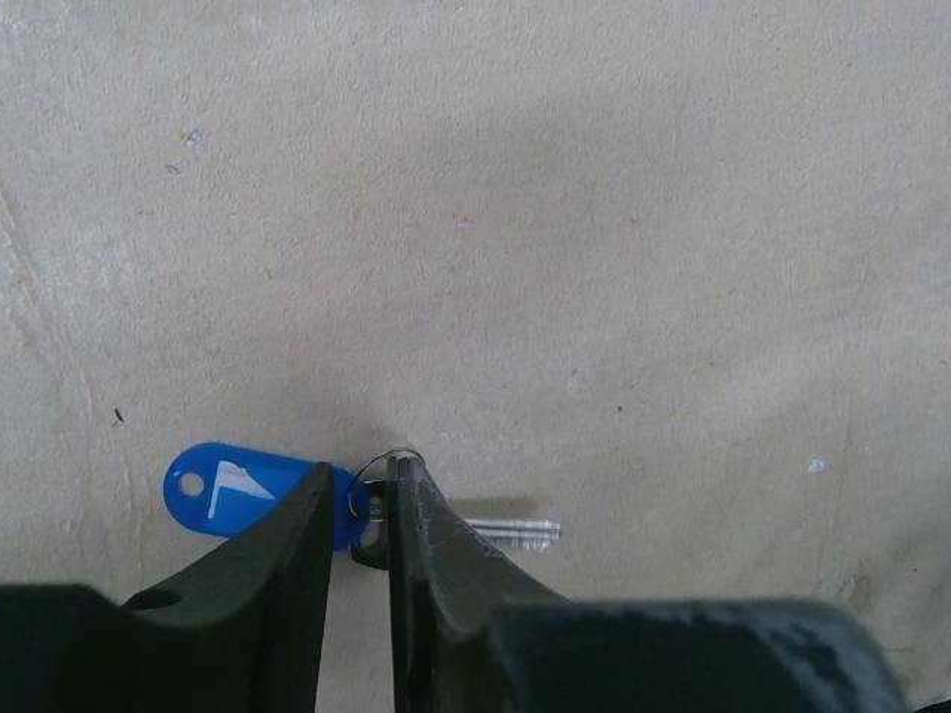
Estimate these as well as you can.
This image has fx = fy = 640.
Looking through the camera, the bright blue plastic tag is about 14.5 cm away.
To reach the bright blue plastic tag, the hand has to go left.
